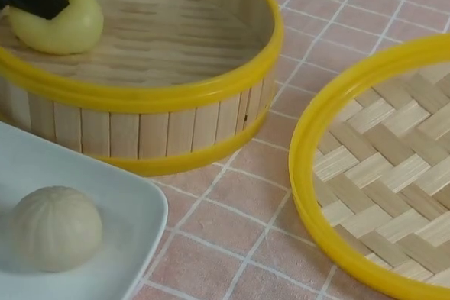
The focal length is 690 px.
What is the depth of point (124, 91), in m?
0.425
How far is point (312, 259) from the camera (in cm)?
42.4
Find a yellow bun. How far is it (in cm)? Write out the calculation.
Pixel: (66, 34)
Edges: (24, 42), (97, 3)
Span in pixels = sqrt((97 - 24)^2 + (42 - 3)^2) = 83 px
Physical span ≈ 6.1 cm
Distance from the camera = focal length * physical span / span in pixels = 690 * 6.1 / 83 = 50.7 cm
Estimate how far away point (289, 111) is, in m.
0.534
